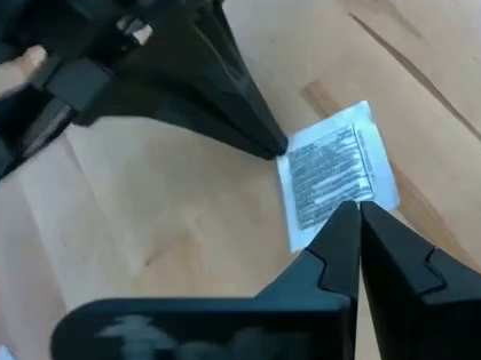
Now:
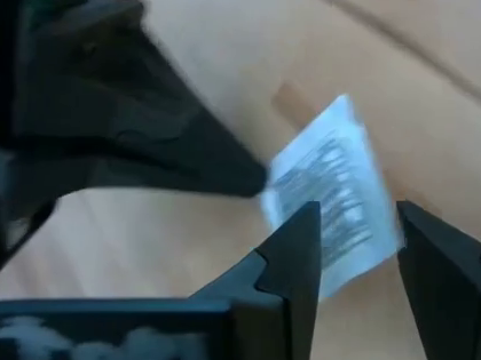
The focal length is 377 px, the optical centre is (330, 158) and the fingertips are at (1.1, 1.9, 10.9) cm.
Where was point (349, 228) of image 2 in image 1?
[355, 190]
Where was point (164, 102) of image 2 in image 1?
[230, 67]
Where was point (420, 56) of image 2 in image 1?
[427, 87]
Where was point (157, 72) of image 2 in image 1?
[228, 42]
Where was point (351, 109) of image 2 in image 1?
[369, 111]
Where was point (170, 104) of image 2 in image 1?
[233, 70]
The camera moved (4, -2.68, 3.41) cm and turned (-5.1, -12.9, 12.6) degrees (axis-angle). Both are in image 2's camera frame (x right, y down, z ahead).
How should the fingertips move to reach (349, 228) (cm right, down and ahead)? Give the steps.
In image 1: (355, 190)
Lens distortion: small
Corrected for the turn = (355, 190) rotated by (5.1, 12.9, -12.6) degrees = (445, 141)
Shift in x = 445 - 349 = 96 px
Pixels from centre = 445 - 330 = 115 px
Depth = (focal length · move right - pixels from centre · move ahead) / shift = (377 · 4 - 115 · 3.41) / 96 = (1508 - 392.15) / 96 = 1115.85 / 96 = 11.6 cm
Right of the camera = (x - centre x) · depth / focal length = (349 - 330) · 11.6 / 377 = 0.6 cm
Down from the camera = (y - centre y) · depth / focal length = (228 - 158) · 11.6 / 377 = 2.2 cm
From the fingertips = (right, down, depth) - fingertips = (0.6, 2.2, 11.6) - (1.1, 1.9, 10.9) = (-0.5, 0.3, 0.7) cm
If I closed now, would that point be between the fingertips? maybe
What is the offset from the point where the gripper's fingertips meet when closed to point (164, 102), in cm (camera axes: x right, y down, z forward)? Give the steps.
In image 1: (230, 67)
Lens distortion: small
Corrected for the turn = (230, 67) rotated by (5.1, 12.9, -12.6) degrees = (295, 50)
Shift in x = 295 - 164 = 131 px
Pixels from centre = 295 - 330 = -35 px
Depth = (focal length · move right - pixels from centre · move ahead) / shift = (377 · 4 - (-35) · 3.41) / 131 = (1508 - (-119.35)) / 131 = 1627.35 / 131 = 12.4 cm
Right of the camera = (x - centre x) · depth / focal length = (164 - 330) · 12.4 / 377 = -5.5 cm
Down from the camera = (y - centre y) · depth / focal length = (102 - 158) · 12.4 / 377 = -1.8 cm
From the fingertips = (right, down, depth) - fingertips = (-5.5, -1.8, 12.4) - (1.1, 1.9, 10.9) = (-6.6, -3.7, 1.5) cm
If I closed now, would that point be between the fingertips? no
